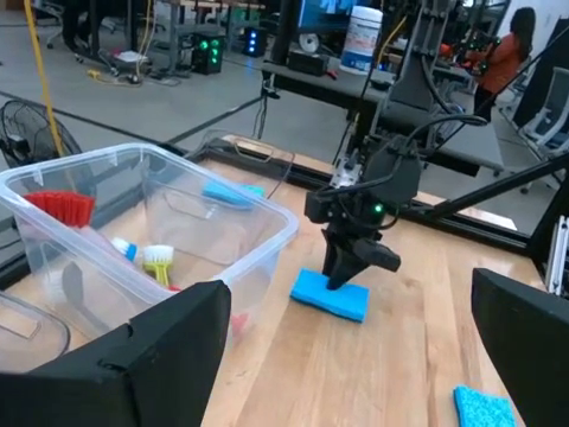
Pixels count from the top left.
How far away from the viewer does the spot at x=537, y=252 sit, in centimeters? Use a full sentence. The spot at x=537, y=252 appears at a camera distance of 73 cm.
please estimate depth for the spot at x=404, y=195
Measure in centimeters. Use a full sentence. The spot at x=404, y=195 has a depth from the camera of 42 cm.
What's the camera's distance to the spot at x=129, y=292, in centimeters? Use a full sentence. The camera is separated from the spot at x=129, y=292 by 29 cm.
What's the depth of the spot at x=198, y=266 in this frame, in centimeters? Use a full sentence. In this image, the depth of the spot at x=198, y=266 is roughly 54 cm.
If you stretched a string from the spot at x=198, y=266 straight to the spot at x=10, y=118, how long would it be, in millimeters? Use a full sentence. The direct distance between the spot at x=198, y=266 and the spot at x=10, y=118 works out to 1565 mm.
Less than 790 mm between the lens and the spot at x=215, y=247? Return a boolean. True
